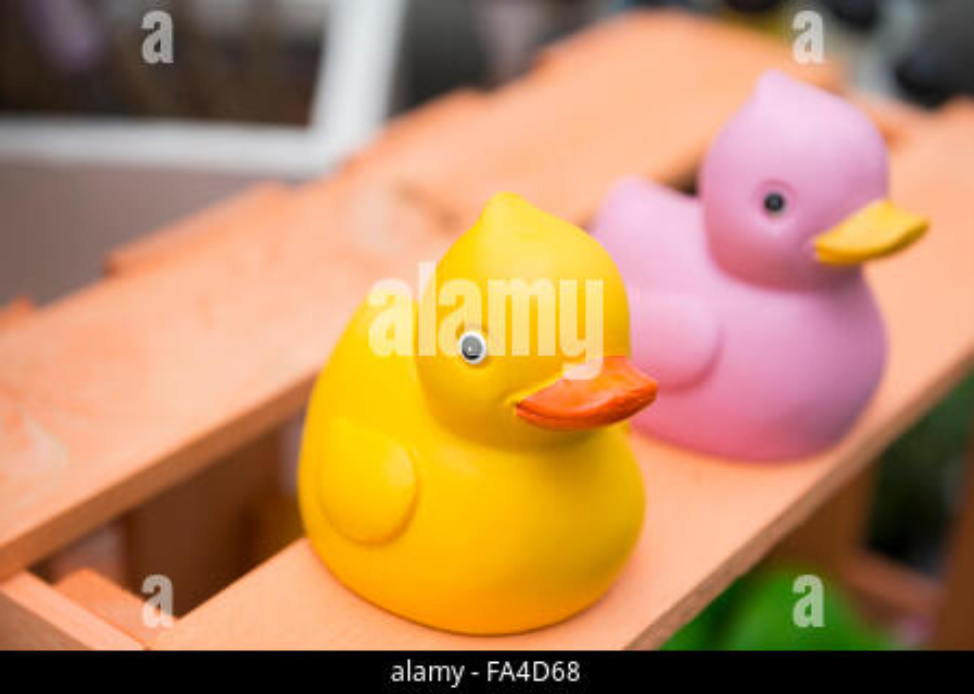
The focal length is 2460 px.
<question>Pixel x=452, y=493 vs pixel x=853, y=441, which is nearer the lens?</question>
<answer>pixel x=452, y=493</answer>
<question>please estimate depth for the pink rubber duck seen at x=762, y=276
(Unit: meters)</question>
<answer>0.60</answer>
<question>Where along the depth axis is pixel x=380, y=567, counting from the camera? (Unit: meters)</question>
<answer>0.55</answer>
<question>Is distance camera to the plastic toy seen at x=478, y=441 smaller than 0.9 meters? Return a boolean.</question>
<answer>true</answer>
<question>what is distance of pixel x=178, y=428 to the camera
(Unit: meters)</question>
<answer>0.61</answer>
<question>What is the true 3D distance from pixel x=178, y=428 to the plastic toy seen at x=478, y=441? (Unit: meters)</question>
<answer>0.10</answer>
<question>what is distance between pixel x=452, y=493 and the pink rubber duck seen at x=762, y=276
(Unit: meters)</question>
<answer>0.10</answer>
